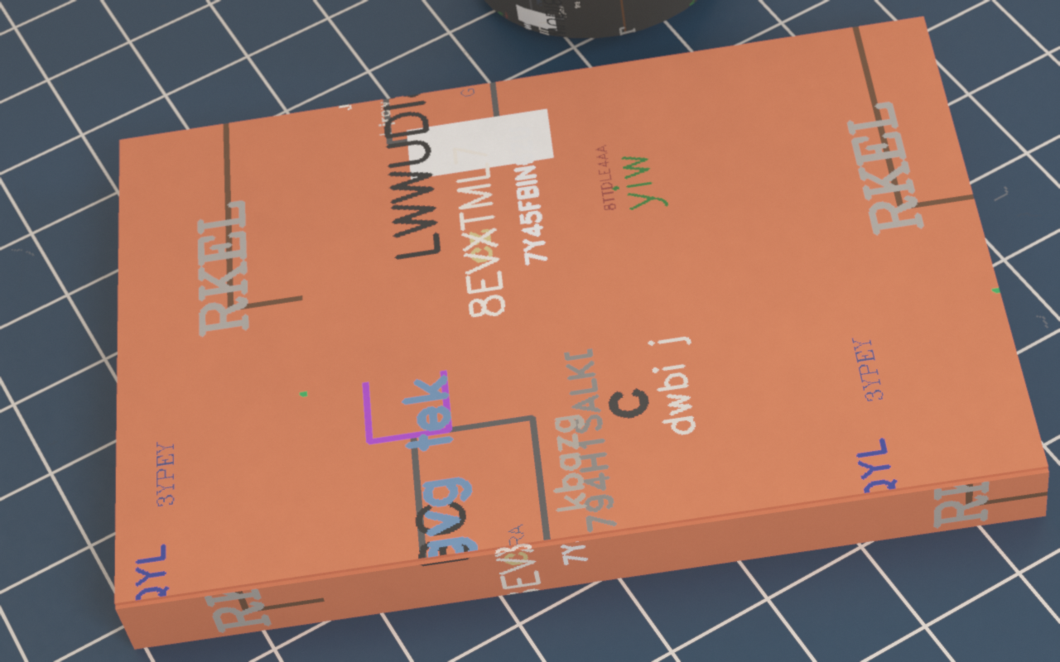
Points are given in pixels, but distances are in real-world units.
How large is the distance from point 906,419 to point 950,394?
0.041ft

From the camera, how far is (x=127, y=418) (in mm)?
606

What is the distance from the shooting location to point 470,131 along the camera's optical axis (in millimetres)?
651

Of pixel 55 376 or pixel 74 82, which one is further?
pixel 74 82

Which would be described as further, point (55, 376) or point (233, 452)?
point (55, 376)

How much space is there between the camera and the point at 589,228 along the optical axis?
625mm

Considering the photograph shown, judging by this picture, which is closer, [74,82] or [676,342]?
[676,342]

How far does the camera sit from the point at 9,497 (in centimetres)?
61.9

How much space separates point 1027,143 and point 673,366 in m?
0.124

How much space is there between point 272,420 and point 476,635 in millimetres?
73

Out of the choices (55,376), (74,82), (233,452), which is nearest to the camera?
(233,452)

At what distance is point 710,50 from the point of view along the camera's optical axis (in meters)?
0.658

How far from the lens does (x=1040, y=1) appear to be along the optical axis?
681mm

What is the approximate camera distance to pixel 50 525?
24.10 inches

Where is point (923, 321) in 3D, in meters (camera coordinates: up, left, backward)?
(0.002, -0.094, -0.595)

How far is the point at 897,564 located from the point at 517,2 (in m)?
0.200

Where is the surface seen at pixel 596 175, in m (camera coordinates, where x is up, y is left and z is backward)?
(0.040, -0.017, -0.636)

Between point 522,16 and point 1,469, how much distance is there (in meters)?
0.189

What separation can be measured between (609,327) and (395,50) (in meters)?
0.135

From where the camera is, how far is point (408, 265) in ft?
2.051

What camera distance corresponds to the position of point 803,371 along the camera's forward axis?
1.936ft

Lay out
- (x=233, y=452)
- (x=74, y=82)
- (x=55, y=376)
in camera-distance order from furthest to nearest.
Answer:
1. (x=74, y=82)
2. (x=55, y=376)
3. (x=233, y=452)

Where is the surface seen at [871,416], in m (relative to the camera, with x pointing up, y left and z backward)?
(-0.020, -0.079, -0.580)
